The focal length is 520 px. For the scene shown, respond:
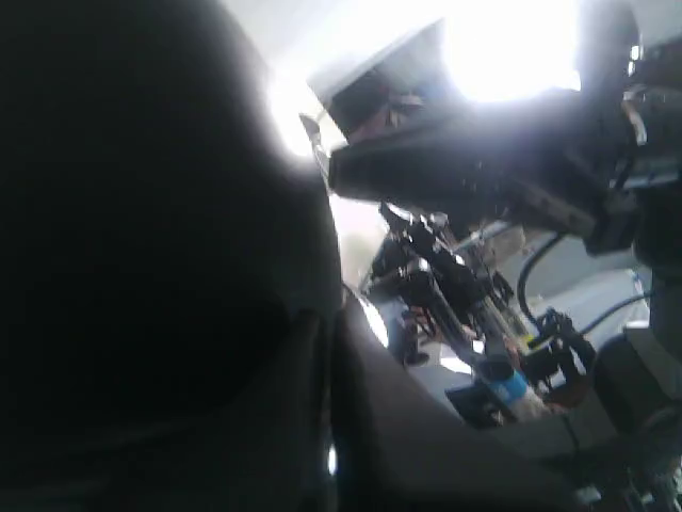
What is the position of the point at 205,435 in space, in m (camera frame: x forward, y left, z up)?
(0.066, 0.017, -0.025)

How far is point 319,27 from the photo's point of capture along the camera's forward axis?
54.29 inches

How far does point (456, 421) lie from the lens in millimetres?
74

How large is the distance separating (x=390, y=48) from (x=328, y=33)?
0.525 metres

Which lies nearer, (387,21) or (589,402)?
(589,402)

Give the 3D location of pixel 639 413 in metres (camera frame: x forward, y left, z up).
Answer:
(0.527, -0.299, -0.180)

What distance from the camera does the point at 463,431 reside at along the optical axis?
7.0 centimetres

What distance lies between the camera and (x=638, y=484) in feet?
1.917

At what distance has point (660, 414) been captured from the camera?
514mm

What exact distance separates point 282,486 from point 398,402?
30mm

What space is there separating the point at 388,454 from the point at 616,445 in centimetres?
59.9

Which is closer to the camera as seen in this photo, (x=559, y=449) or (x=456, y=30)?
(x=559, y=449)

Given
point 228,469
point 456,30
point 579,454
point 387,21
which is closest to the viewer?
point 228,469

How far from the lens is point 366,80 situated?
2196 millimetres

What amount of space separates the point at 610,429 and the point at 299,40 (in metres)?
1.160

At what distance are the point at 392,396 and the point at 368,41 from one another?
1.745 meters

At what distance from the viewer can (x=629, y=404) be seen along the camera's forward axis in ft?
1.763

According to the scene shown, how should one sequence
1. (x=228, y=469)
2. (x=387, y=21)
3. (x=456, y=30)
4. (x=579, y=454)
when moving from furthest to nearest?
(x=456, y=30), (x=387, y=21), (x=579, y=454), (x=228, y=469)

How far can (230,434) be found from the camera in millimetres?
66

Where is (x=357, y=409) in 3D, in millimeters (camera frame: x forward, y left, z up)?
(78, -3, -26)

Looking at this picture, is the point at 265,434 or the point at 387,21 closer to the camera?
the point at 265,434

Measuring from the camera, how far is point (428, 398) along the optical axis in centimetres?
8.1
